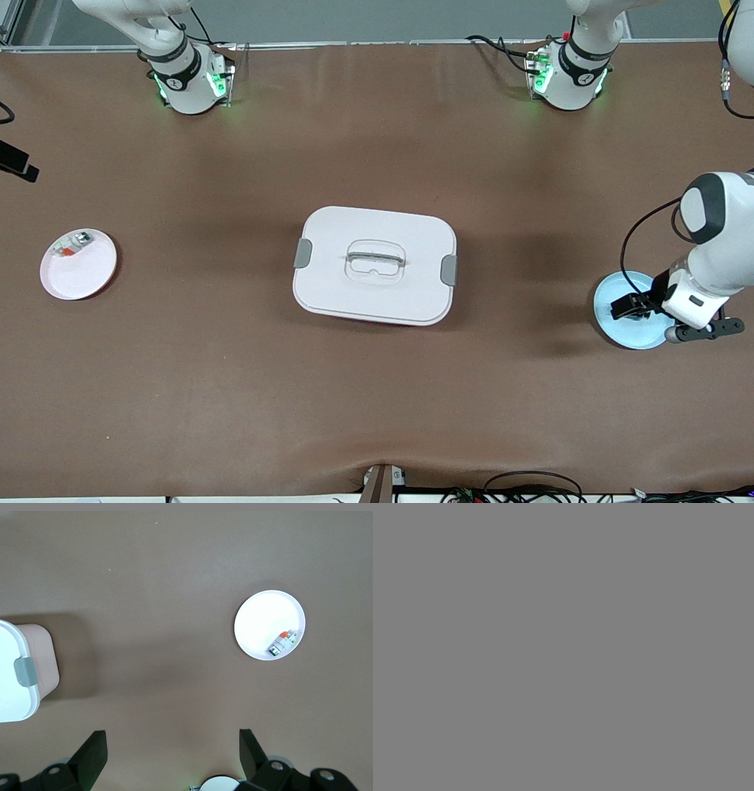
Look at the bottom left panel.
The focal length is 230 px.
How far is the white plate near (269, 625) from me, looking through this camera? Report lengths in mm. 606 mm.
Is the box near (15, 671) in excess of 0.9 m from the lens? No.
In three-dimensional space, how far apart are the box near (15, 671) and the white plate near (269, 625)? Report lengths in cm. 61.9 cm.
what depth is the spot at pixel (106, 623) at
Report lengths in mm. 618 mm.
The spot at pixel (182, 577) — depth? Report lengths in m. 0.587 m.
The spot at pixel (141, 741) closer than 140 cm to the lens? Yes.
